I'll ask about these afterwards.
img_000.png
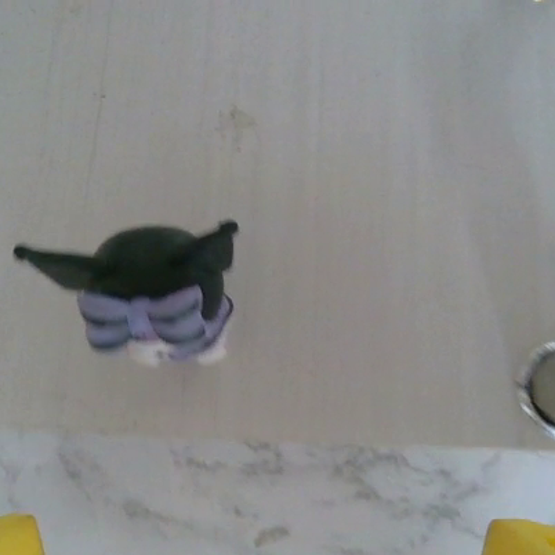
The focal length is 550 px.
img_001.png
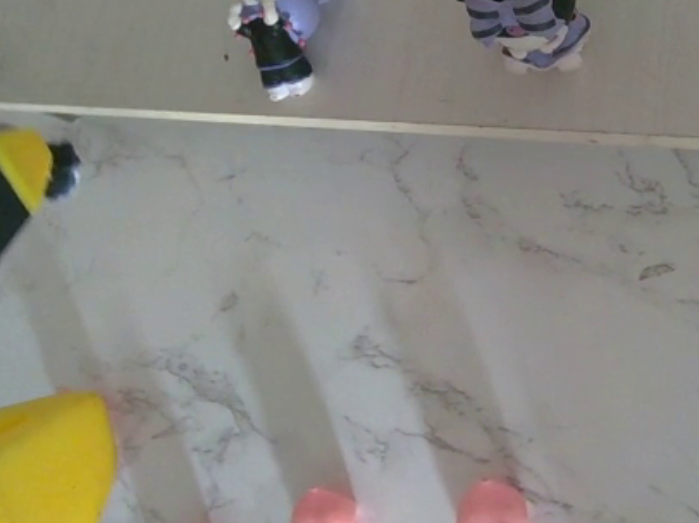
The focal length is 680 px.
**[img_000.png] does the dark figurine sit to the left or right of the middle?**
Left.

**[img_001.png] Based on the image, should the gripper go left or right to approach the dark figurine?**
Right.

